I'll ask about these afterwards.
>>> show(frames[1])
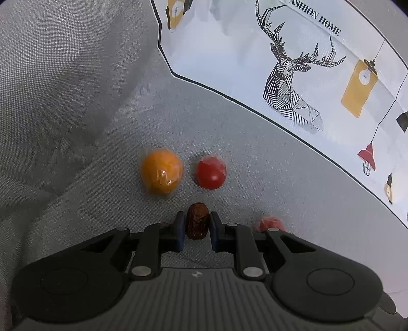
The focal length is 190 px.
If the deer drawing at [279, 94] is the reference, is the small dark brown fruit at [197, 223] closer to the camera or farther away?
closer

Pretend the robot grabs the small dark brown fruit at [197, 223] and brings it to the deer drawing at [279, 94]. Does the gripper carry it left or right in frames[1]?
right

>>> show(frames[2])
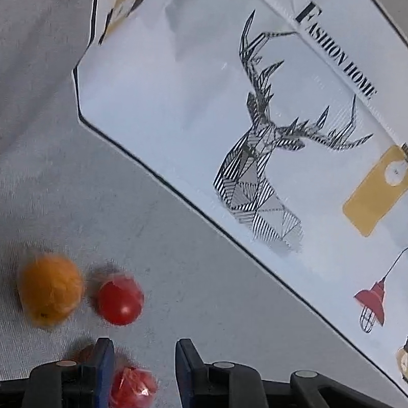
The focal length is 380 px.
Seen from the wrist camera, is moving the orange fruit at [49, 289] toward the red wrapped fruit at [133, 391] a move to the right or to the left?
right

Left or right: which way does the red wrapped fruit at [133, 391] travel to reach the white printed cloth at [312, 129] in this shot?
right

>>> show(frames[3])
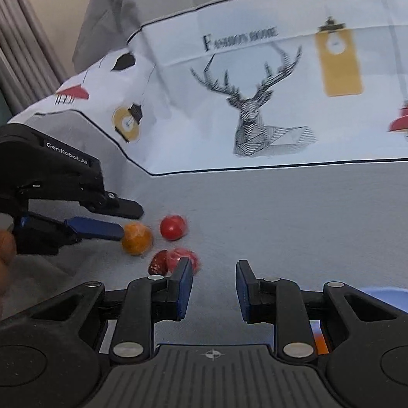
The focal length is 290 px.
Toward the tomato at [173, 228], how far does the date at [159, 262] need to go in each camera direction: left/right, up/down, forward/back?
1.2 centimeters right, 3.4 centimeters up, 2.9 centimeters forward

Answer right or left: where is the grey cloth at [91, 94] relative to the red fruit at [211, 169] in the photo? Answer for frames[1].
left

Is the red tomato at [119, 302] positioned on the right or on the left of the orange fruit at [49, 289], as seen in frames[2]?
right

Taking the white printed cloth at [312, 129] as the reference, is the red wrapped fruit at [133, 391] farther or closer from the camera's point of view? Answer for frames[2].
closer

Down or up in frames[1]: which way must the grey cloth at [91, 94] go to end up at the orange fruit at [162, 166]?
down

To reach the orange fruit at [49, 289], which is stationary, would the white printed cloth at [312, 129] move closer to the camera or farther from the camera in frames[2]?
closer

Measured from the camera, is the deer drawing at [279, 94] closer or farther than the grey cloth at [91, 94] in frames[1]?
farther

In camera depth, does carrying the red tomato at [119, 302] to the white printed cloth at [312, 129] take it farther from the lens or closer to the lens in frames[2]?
farther

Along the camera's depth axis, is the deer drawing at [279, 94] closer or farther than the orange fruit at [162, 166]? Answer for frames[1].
farther

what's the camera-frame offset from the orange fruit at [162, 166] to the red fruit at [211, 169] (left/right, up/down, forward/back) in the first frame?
4.2 centimeters right, 0.2 centimeters down, 2.1 centimeters forward

